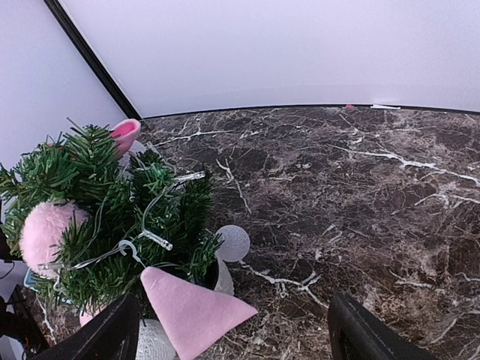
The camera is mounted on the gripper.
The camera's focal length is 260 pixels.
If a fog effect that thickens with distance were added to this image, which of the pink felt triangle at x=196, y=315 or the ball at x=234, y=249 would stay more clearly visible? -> the pink felt triangle
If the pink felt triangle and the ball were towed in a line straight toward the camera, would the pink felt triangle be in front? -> yes
